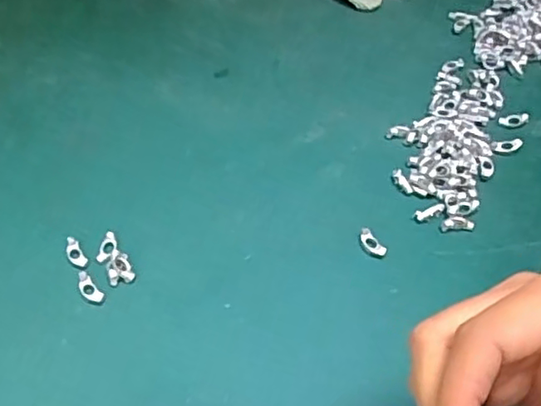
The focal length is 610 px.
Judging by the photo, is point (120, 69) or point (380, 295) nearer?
point (380, 295)

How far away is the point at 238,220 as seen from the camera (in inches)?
15.48

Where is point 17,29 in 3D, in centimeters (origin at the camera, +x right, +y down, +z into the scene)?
(-22.5, -15.4, 54.7)

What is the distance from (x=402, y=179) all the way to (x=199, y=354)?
0.176m

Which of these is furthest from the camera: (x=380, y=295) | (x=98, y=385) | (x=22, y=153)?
(x=22, y=153)

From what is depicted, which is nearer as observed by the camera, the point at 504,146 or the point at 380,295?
the point at 380,295

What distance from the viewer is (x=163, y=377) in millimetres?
321

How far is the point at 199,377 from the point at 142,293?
2.58 inches

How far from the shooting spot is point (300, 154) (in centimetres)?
43.7

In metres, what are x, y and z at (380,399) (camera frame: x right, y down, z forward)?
(0.055, 0.099, 0.304)

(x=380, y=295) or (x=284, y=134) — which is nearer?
(x=380, y=295)

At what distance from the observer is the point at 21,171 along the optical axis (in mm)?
424

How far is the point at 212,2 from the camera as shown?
1.905 ft

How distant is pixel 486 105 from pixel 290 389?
0.271 metres

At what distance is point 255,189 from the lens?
409mm

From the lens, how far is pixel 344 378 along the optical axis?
31.5 cm

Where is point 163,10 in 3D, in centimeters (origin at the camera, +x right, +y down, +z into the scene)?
(-10.0, -17.9, 57.1)

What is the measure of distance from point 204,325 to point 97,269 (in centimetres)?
7.5

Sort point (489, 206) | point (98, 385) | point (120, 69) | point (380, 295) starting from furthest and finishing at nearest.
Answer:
1. point (120, 69)
2. point (489, 206)
3. point (380, 295)
4. point (98, 385)

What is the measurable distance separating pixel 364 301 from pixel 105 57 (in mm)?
310

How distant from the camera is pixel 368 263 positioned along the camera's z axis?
0.365 meters

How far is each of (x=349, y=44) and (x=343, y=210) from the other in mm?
188

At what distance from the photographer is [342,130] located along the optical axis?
0.451 metres
